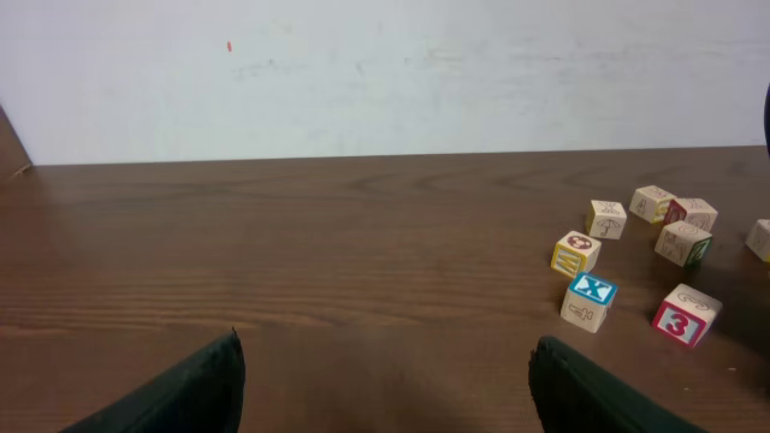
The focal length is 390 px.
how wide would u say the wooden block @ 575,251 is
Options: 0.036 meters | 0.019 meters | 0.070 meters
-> 0.036 meters
